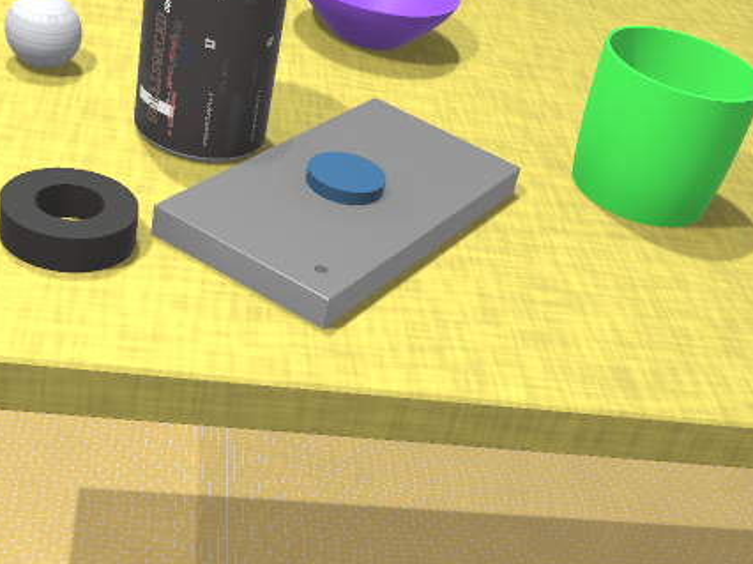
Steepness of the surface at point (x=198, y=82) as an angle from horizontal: 90°
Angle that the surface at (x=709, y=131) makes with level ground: 89°
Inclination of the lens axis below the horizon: 33°
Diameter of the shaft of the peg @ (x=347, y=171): 4.3 centimetres
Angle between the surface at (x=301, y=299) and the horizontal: 90°
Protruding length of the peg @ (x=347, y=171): 0.8 centimetres
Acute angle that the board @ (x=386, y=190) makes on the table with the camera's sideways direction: 57°
